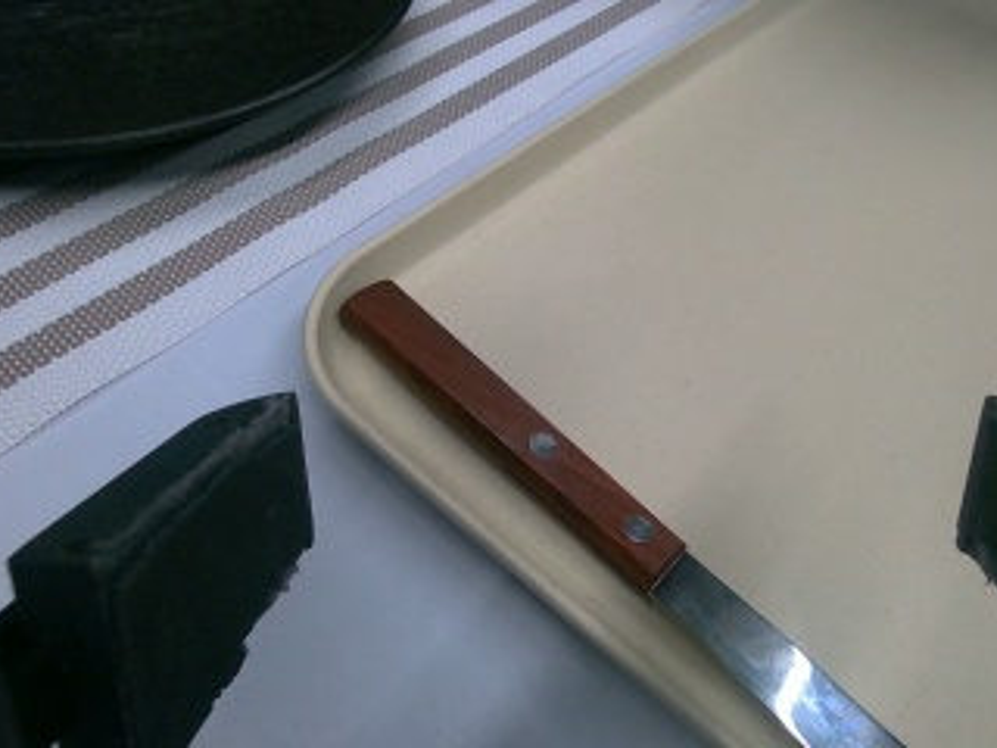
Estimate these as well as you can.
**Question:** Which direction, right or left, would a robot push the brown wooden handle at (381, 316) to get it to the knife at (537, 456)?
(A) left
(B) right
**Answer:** (B) right

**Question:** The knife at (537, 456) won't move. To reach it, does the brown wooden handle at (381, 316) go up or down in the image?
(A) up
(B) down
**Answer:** (B) down

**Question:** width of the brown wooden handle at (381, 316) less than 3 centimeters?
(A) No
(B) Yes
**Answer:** (B) Yes

